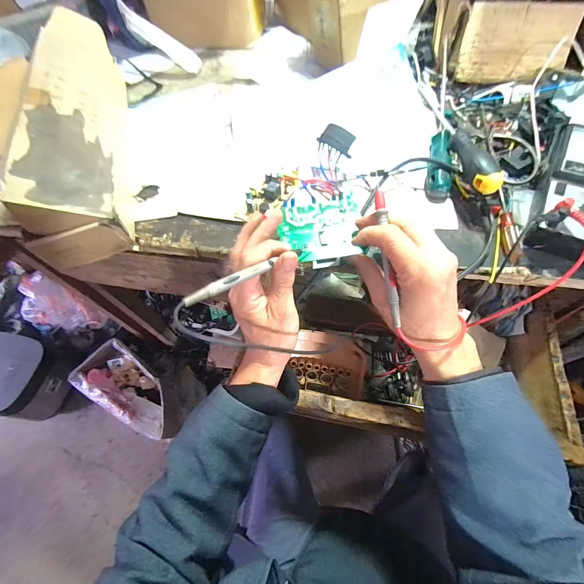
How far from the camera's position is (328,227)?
324 mm

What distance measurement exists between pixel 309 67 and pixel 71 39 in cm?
39.4

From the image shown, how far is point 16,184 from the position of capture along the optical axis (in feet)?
0.952

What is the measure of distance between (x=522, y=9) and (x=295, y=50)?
35.2 cm

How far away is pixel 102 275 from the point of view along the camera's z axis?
554 mm

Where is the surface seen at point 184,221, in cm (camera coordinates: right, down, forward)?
(-14.6, -9.4, 38.6)

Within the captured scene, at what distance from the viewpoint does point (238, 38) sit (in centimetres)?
56.1

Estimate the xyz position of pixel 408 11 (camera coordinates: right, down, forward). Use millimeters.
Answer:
(157, -381, 401)

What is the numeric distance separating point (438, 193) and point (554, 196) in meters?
0.114

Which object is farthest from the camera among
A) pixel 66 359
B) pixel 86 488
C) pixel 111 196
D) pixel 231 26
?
pixel 66 359

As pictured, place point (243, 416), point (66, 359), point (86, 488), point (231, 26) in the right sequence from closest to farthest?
point (243, 416)
point (231, 26)
point (86, 488)
point (66, 359)

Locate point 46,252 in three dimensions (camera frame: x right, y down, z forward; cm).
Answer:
(-27.9, -4.4, 32.1)

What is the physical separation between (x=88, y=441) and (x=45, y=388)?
0.846 feet

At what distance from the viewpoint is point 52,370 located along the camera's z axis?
100.0 centimetres

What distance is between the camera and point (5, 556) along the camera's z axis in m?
0.812

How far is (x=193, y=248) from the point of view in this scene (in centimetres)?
36.3

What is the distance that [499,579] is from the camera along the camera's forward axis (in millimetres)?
244

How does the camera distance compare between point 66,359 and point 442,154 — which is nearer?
point 442,154

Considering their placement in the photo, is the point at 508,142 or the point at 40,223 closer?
the point at 40,223

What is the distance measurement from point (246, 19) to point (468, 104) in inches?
16.83

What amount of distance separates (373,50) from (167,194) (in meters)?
0.379

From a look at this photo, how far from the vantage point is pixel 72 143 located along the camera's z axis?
350 mm

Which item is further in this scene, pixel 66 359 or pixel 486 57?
pixel 66 359
